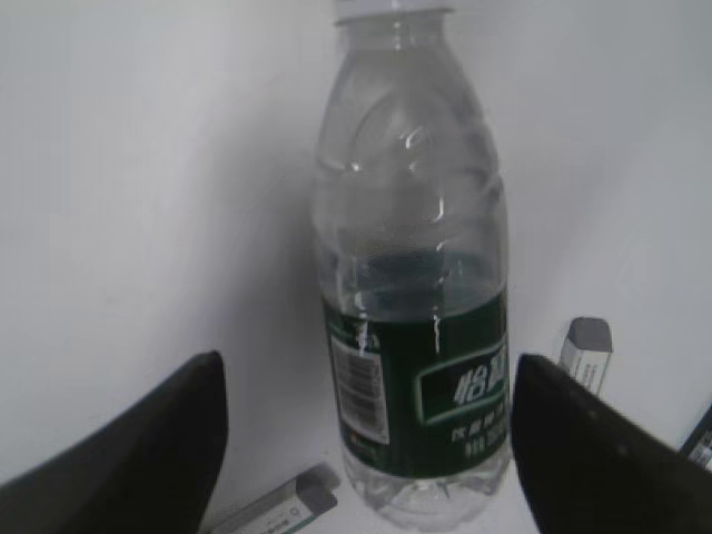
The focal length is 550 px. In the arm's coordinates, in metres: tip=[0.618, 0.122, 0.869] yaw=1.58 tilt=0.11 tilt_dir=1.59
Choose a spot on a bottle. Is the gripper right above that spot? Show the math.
Bottle: at (408, 211)
Where the gripper would land: (349, 315)
Error right in the picture ≈ 0.015 m
Error up in the picture ≈ 0.032 m
Picture right, in the arm's axes = (cos(yaw), sin(yaw)) = (cos(1.58), sin(1.58)) = (-0.009, 1.000)
Picture up, in the arm's axes = (-sin(yaw), cos(yaw)) = (-1.000, -0.009)
Move = error right * picture right + error up * picture up = 0.015 * (-0.009, 1.000) + 0.032 * (-1.000, -0.009) = (-0.032, 0.015) m
Goal = tip + move = (0.618, 0.122) + (-0.032, 0.015) = (0.586, 0.137) m
Distance to move = sqrt((-0.032)^2 + 0.015^2) = 0.035 m
Lined up (within 0.02 m)? 0.035 >= 0.02, so no
